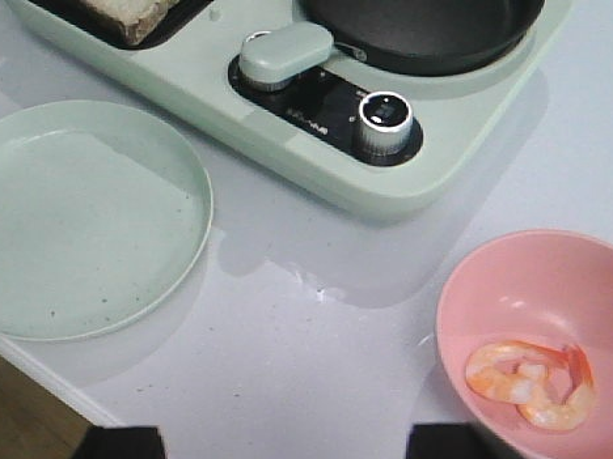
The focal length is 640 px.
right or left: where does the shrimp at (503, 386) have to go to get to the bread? left
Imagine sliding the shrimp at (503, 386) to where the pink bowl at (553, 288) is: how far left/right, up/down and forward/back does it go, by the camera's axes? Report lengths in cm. right: 3.7, up: 5.5, forward: 2.1
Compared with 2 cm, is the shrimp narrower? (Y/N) N
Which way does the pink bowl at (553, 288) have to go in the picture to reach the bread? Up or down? up
